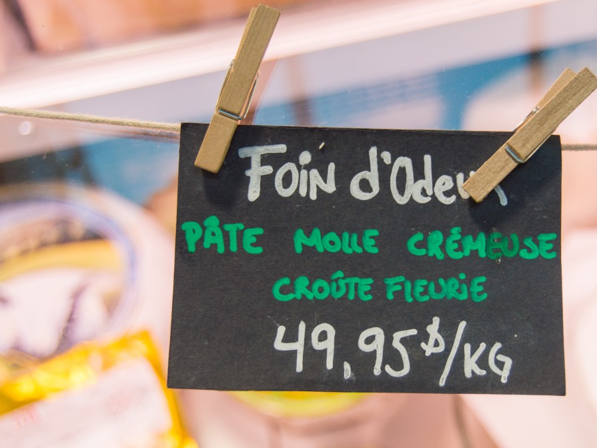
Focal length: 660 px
Tell me the actual length of the black chalkboard sign located at (365, 266).
I make the black chalkboard sign located at (365, 266) about 0.154 m.
Actual length of the wooden clothespin located at (237, 88), please.
0.069 m, roughly.
Find the depth of the black chalkboard sign located at (365, 266).
0.266 m.
